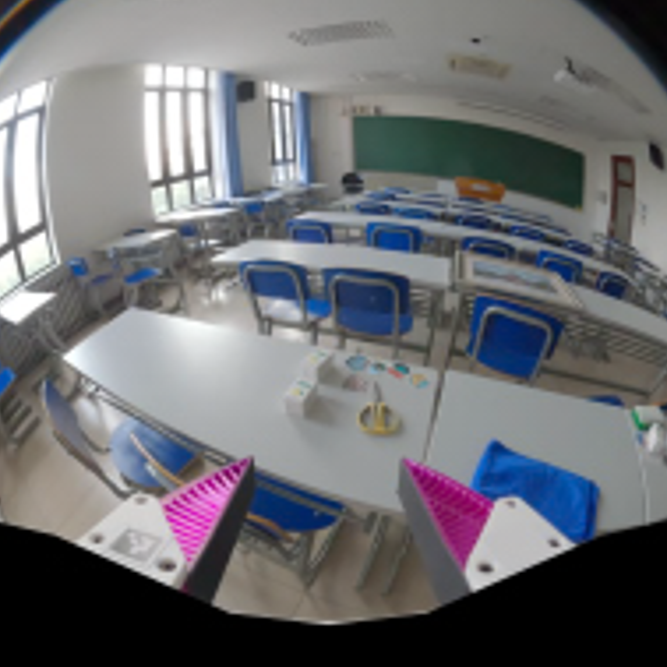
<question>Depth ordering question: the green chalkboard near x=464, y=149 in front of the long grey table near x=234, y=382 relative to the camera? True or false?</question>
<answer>False.</answer>
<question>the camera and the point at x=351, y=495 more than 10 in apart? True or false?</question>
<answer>True.</answer>
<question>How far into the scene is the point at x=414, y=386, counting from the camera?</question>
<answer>0.706 m.</answer>
